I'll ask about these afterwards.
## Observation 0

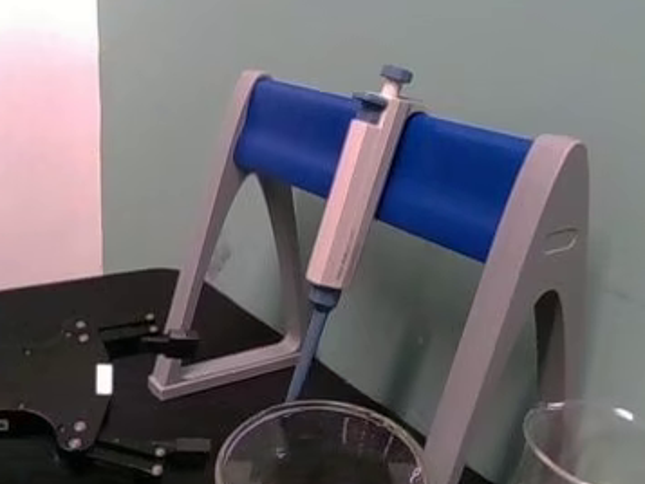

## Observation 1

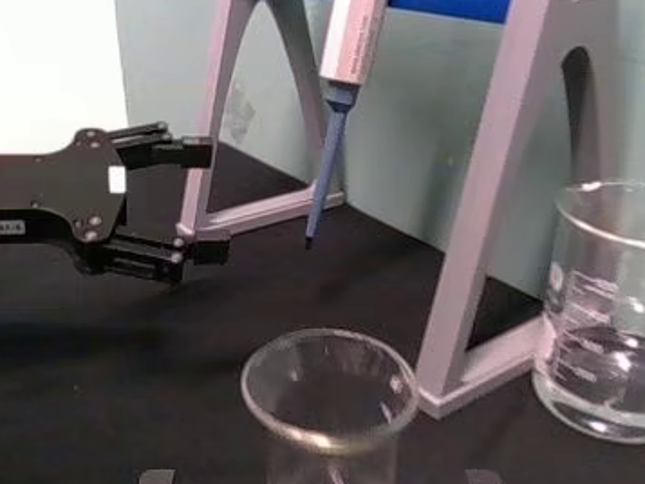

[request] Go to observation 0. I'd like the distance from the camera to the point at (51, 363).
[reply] 14.6 inches
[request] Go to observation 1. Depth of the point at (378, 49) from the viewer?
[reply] 23.8 inches
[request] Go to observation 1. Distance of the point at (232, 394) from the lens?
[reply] 16.3 inches
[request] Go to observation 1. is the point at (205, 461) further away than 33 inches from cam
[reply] nope
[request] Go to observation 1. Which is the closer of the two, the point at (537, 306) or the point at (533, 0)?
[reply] the point at (533, 0)
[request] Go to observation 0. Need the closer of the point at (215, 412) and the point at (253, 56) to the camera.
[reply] the point at (215, 412)
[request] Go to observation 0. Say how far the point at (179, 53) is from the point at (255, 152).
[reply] 14.2 inches
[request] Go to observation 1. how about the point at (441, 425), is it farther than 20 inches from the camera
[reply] nope
